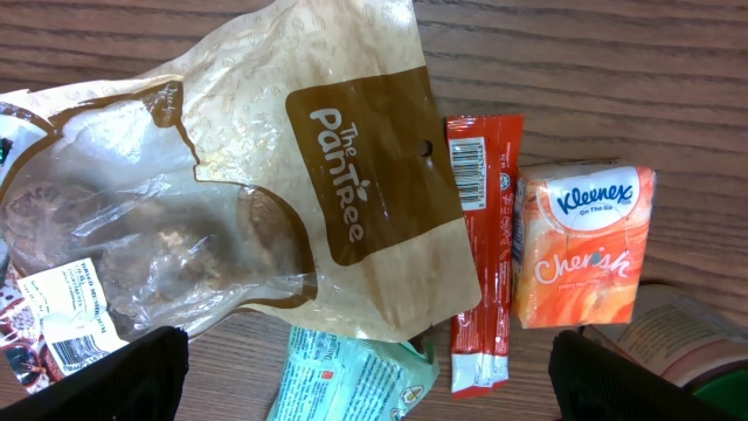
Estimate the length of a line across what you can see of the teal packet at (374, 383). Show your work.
True span ≈ 7.4 cm
Edge pixels: (283, 373), (430, 390)
Apparent span = √((430 - 283)² + (390 - 373)²) = 148 px
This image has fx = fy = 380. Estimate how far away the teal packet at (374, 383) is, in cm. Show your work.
Depth = focal length × true span / apparent span = 380 × 7.4 / 148 = 19.0 cm
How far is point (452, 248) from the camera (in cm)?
17.3
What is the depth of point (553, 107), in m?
0.169
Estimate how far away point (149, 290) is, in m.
0.160
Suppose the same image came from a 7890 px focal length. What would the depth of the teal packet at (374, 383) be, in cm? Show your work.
Depth = focal length × true span / apparent span = 7890 × 7.4 / 148 = 394.5 cm
